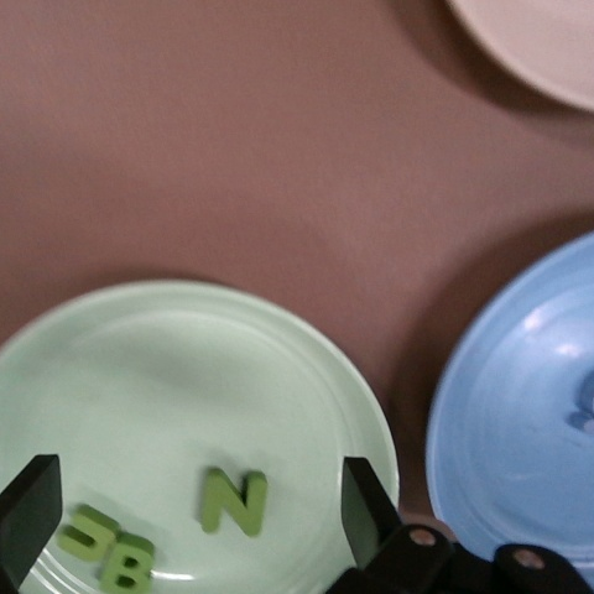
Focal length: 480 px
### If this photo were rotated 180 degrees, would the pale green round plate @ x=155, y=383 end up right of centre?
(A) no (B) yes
B

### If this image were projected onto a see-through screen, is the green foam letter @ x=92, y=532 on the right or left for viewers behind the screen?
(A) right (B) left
A

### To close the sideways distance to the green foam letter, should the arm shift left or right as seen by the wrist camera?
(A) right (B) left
B

